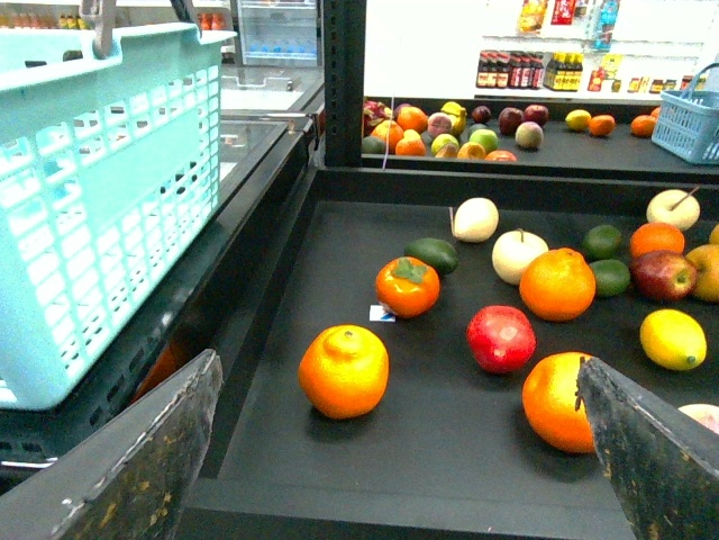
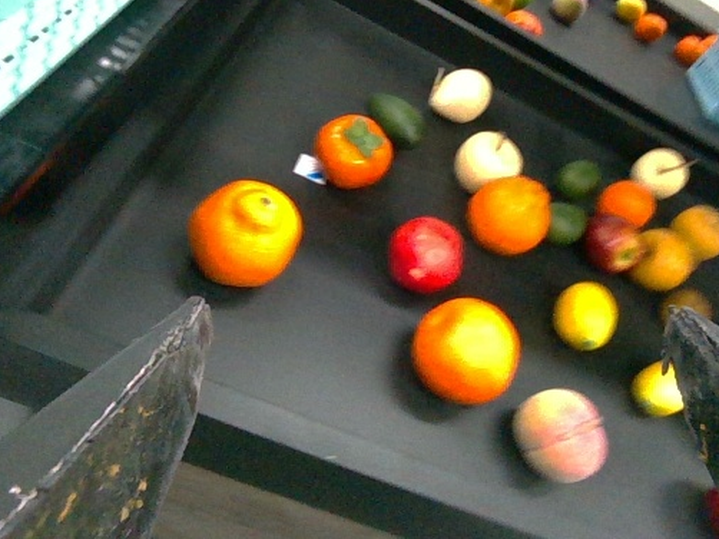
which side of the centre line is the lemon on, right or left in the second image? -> right
